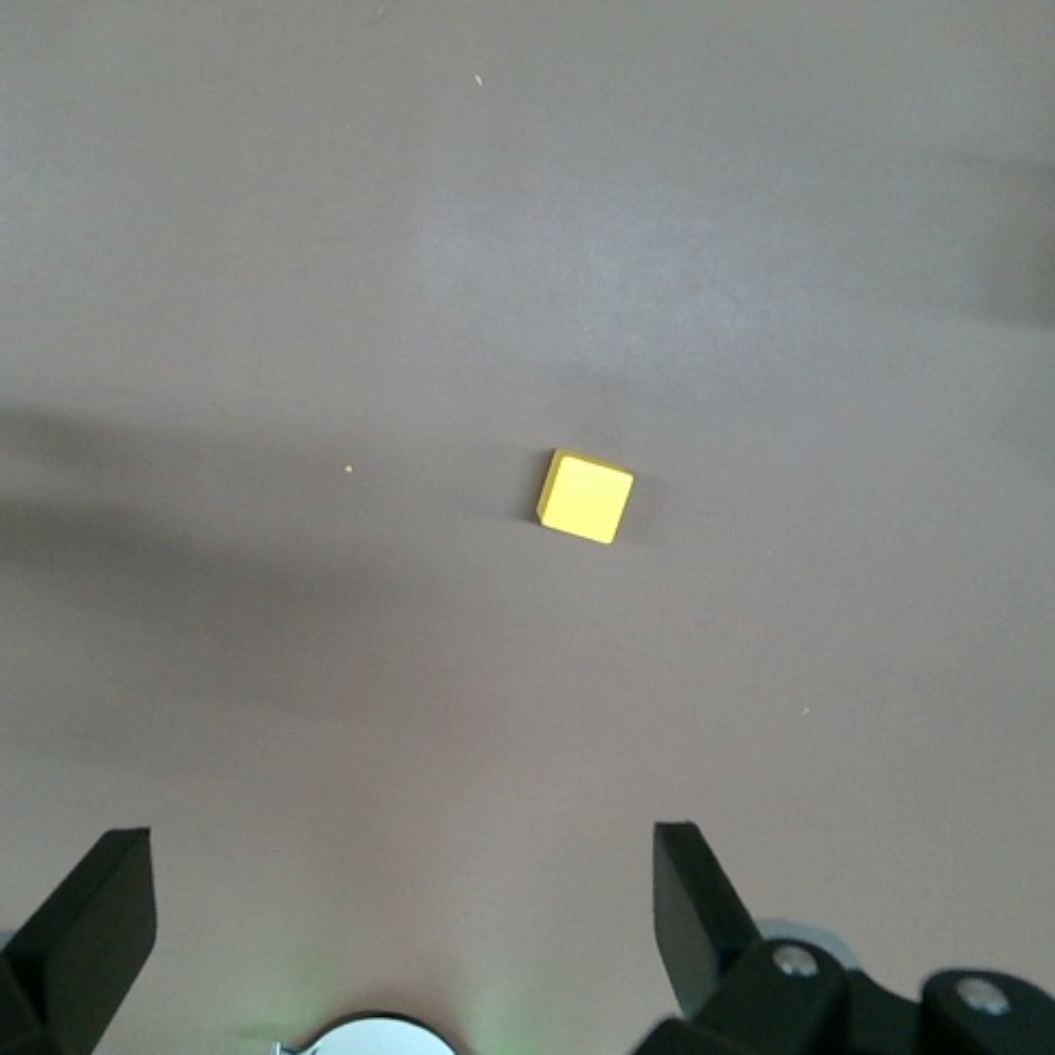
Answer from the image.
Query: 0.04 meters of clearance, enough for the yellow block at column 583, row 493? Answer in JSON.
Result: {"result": false}
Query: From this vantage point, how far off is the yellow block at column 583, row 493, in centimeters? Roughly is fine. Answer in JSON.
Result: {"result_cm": 57}
